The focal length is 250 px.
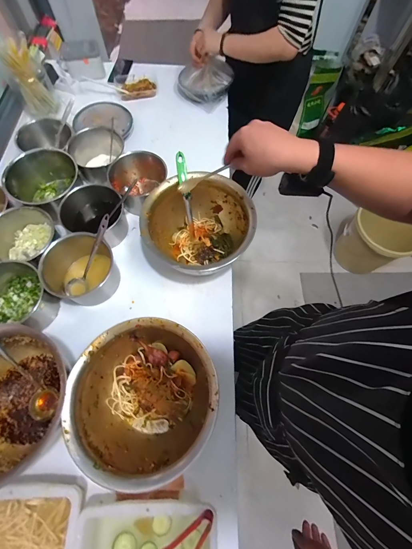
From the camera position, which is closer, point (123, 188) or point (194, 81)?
point (123, 188)

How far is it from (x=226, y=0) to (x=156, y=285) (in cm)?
101.3

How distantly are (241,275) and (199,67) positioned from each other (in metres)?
0.965

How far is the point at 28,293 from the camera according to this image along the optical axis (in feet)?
2.243

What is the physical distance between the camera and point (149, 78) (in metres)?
0.997

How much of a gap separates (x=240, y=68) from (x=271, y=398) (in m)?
1.127

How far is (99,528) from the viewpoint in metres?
0.457

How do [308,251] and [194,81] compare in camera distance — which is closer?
[194,81]

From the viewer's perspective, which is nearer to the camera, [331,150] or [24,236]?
[331,150]

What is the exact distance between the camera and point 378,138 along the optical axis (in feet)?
4.829

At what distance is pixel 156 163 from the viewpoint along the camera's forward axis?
0.785 m

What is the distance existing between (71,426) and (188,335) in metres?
0.266

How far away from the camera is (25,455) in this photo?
51.5cm

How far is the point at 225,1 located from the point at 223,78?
0.229 metres

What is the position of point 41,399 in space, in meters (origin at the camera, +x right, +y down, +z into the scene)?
(-0.381, 0.290, 0.580)

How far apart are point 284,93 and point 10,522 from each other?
1.460 metres

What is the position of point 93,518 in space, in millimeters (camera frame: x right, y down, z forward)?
(-201, 436, 446)

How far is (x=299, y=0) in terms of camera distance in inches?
27.72

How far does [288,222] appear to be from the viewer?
1690 mm

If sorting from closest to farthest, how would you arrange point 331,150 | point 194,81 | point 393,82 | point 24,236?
point 331,150 < point 24,236 < point 194,81 < point 393,82

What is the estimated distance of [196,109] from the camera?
0.964 metres

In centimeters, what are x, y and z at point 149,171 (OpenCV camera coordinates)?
(-18.6, -33.7, 81.6)

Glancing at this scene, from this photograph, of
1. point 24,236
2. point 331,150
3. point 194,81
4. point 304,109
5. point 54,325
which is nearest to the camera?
point 331,150
